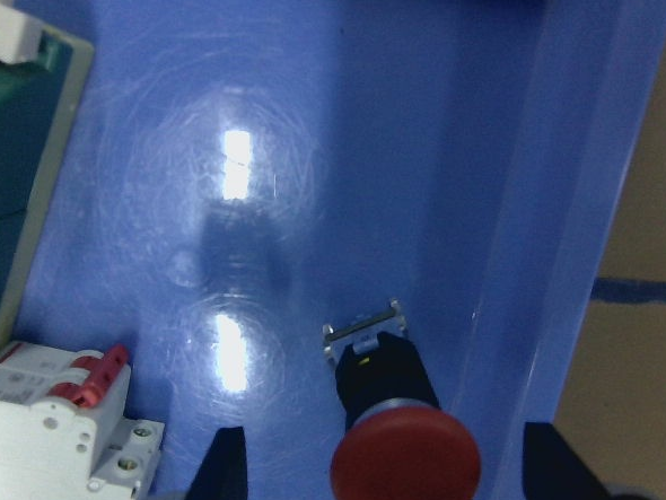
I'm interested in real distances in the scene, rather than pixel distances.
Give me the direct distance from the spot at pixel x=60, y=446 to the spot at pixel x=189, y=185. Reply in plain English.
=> Somewhere around 9.2 cm.
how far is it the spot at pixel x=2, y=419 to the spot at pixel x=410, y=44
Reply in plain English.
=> Straight line: 17.2 cm.
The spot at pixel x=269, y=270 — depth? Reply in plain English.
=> 18.8 cm from the camera.
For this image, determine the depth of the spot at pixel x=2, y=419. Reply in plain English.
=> 16.0 cm from the camera.
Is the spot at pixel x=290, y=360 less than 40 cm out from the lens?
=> yep
